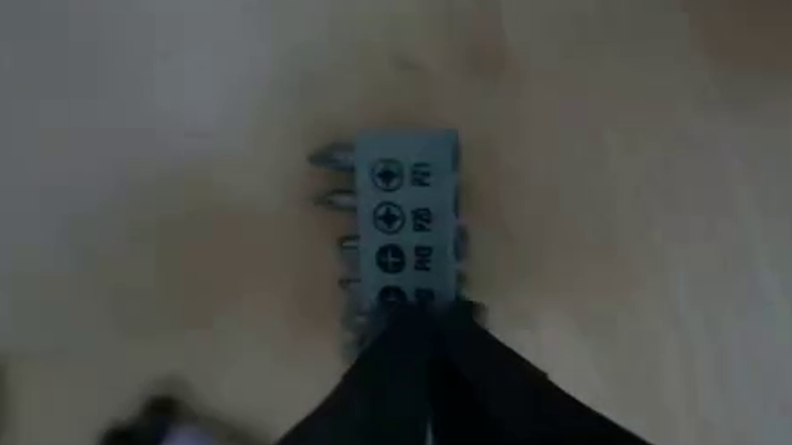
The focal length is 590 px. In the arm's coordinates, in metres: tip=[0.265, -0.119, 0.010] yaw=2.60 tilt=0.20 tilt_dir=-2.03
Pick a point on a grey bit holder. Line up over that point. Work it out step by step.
Grey bit holder: pixel (401, 222)
Where the gripper would land: (417, 308)
Gap right in the image ≈ -0.003 m
Gap up in the image ≈ 0.019 m
Image right, in the arm's axes = (cos(yaw), sin(yaw)) = (cos(2.60), sin(2.60)) = (-0.857, 0.516)
Image up, in the arm's axes = (-sin(yaw), cos(yaw)) = (-0.516, -0.857)
Move = gap right * image right + gap up * image up = -0.003 * (-0.857, 0.516) + 0.019 * (-0.516, -0.857) = (-0.007, -0.018) m
Goal = tip + move = (0.265, -0.119) + (-0.007, -0.018) = (0.258, -0.137) m
Distance to move = sqrt((-0.007)^2 + (-0.018)^2) = 0.019 m
Lined up already (within 0.02 m)? 0.019 < 0.02, so yes
